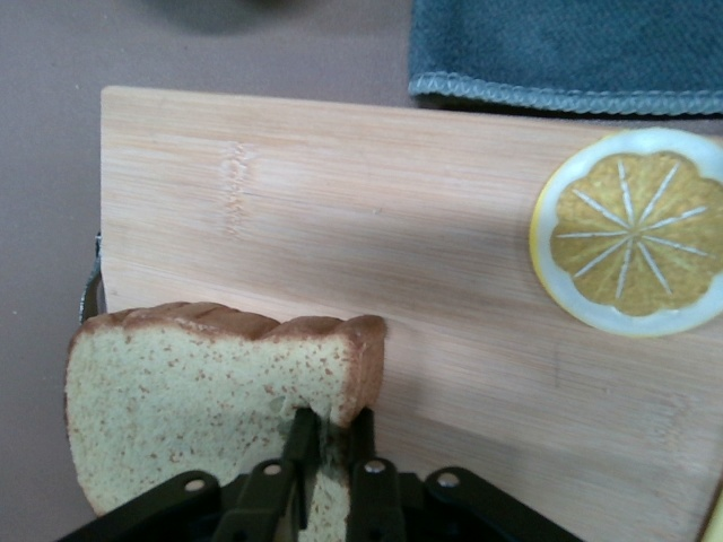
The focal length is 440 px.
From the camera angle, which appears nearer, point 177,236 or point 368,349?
point 368,349

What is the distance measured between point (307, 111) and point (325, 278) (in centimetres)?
6.0

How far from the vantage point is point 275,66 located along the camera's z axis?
16.6cm

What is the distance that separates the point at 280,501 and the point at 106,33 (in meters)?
0.204

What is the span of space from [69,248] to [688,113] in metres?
0.260

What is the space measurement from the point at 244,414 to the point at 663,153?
158 mm

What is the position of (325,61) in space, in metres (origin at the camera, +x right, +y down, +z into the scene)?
(-0.014, -0.077, 0.159)

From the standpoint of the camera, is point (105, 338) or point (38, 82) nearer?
point (105, 338)

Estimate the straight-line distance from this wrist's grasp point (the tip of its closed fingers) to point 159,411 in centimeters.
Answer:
7.1

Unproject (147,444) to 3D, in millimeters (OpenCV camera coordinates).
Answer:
(-89, 70, 177)

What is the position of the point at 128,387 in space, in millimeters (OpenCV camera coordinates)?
(-95, 47, 176)

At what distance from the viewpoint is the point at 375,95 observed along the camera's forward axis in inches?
6.11

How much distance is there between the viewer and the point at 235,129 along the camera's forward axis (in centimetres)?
16.3

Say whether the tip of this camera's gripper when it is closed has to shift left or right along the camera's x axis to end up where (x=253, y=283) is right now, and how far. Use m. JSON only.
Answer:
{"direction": "left", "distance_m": 0.033}

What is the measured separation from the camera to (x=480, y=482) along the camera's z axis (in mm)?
108

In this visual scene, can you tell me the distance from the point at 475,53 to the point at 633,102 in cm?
4.9

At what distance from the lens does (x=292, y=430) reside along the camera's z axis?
143mm

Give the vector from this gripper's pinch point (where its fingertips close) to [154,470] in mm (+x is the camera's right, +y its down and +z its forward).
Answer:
(-76, 22, 15)

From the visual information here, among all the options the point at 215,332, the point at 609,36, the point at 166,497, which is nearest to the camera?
the point at 166,497

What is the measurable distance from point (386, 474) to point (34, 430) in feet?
0.781

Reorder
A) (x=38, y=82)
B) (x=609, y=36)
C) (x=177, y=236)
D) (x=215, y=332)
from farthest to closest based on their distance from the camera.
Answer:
(x=38, y=82)
(x=177, y=236)
(x=215, y=332)
(x=609, y=36)

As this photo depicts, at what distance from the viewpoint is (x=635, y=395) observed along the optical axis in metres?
0.133

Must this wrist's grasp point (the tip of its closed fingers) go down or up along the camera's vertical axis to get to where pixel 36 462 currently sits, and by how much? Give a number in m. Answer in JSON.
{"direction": "down", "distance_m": 0.050}

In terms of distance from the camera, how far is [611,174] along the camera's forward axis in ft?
0.404

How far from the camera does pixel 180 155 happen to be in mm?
173

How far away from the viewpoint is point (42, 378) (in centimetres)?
23.8

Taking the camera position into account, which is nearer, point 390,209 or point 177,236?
point 390,209
